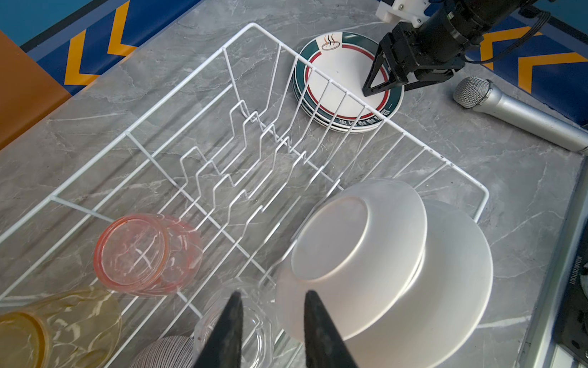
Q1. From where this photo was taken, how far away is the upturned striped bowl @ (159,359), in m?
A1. approx. 0.235 m

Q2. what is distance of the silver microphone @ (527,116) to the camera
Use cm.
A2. approx. 41.9 cm

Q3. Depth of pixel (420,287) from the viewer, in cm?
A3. approx. 20.6 cm

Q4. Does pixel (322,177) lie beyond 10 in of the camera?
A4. yep

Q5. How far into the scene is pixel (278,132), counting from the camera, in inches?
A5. approx. 15.1 in

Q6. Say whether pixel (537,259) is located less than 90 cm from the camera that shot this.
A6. yep

